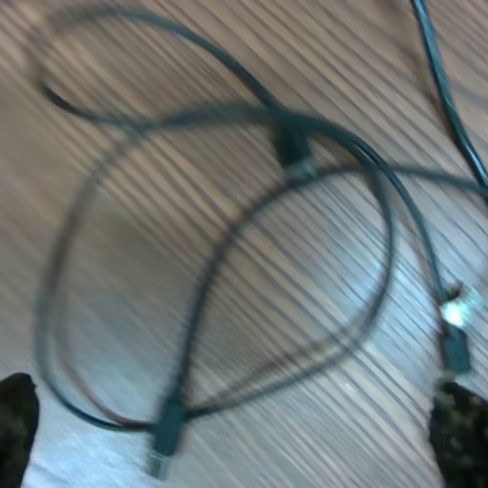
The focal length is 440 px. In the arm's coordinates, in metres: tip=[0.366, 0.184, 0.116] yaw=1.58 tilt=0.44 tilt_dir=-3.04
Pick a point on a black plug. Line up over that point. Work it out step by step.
Black plug: at (170, 426)
Spot straight below the gripper: (246, 309)
Error right in the image ≈ -0.038 m
Error up in the image ≈ -0.059 m
Image right, in the arm's axes = (cos(yaw), sin(yaw)) = (cos(1.58), sin(1.58)) = (-0.009, 1.000)
Image up, in the arm's axes = (-sin(yaw), cos(yaw)) = (-1.000, -0.009)
Move = error right · image right + error up · image up = -0.038 · (-0.009, 1.000) + (-0.059) · (-1.000, -0.009) = (0.059, -0.037) m
New position = tip + move = (0.366, 0.184) + (0.059, -0.037) = (0.425, 0.147) m
Distance to move = √(0.059² + (-0.037)²) = 0.070 m
Lined up before moving (within 0.02 m)? 0.070 ≥ 0.02, so no
